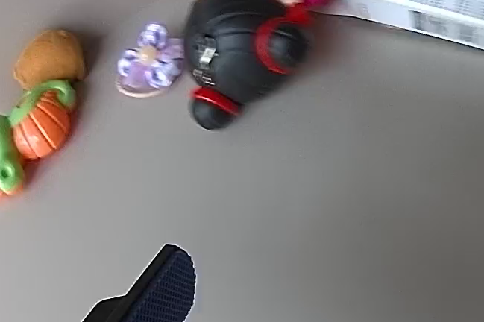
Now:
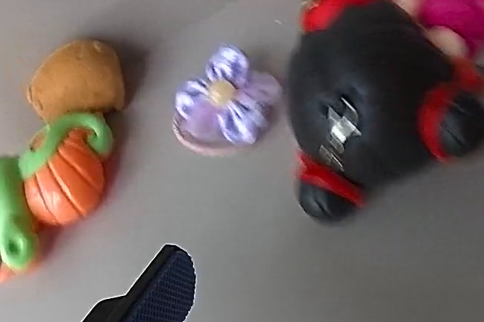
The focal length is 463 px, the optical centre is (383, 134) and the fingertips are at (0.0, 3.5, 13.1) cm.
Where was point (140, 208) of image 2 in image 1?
[95, 143]
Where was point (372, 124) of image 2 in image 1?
[229, 52]
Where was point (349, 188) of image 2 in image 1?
[228, 104]
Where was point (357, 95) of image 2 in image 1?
[216, 33]
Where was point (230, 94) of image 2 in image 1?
[154, 55]
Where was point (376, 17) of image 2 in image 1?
out of view
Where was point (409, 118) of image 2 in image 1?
[252, 45]
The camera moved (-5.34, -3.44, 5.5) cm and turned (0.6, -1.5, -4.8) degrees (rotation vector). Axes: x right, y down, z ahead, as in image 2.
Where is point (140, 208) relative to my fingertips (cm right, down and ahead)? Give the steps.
Same point in image 1: (95, 143)
Lens distortion: too large to triangulate
Estimated depth ≈ 15.5 cm
Right of the camera ≈ -9.1 cm
Down from the camera ≈ 2.8 cm
From the fingertips = (right, down, depth) - fingertips = (-9.1, 2.8, 15.5) - (0.0, 3.5, 13.1) = (-9.1, -0.7, 2.4) cm
Would the fingertips close on that exact spot? no
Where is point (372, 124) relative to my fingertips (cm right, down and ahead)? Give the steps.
Same point in image 1: (229, 52)
Lens distortion: too large to triangulate
Estimated depth ≈ 12.7 cm
Right of the camera = (x - centre x) × depth / focal length = (372 - 383) × 12.7 / 463 = -0.3 cm
Down from the camera = (y - centre y) × depth / focal length = (124 - 134) × 12.7 / 463 = -0.3 cm
From the fingertips = (right, down, depth) - fingertips = (-0.3, -0.3, 12.7) - (0.0, 3.5, 13.1) = (-0.3, -3.8, -0.4) cm
Would the fingertips close on that exact spot? no
